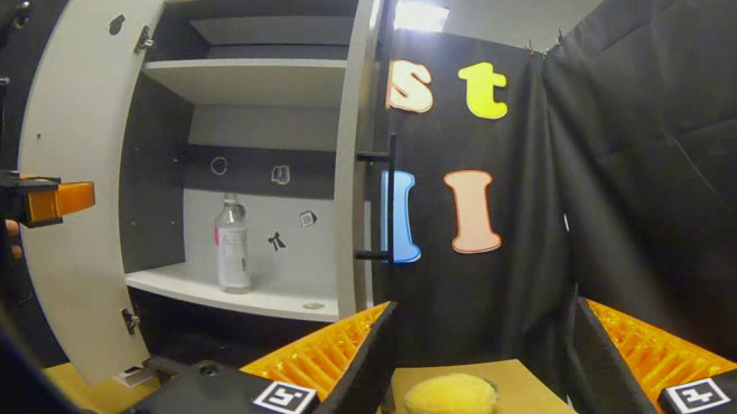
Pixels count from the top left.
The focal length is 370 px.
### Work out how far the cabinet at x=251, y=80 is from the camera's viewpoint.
Close to 26.5 inches.

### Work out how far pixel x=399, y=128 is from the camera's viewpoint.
Close to 42.2 inches.

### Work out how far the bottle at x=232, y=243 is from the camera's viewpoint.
Close to 25.4 inches.

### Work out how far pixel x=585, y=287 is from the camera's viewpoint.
Close to 37.5 inches.

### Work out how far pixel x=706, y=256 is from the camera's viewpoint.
Close to 19.6 inches.

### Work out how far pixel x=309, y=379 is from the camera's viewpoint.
Close to 4.0 inches.

